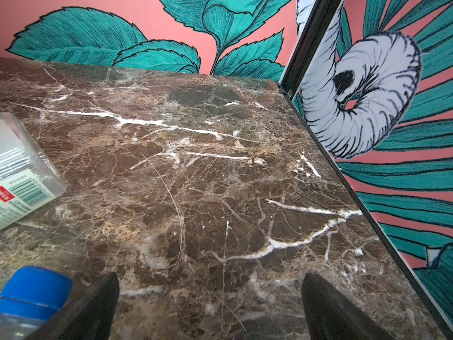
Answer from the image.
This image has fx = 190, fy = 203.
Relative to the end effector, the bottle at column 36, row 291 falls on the left.
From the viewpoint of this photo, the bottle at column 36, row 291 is 0.104 metres away.
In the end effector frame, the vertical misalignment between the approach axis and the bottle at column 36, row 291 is 0.012 metres down.
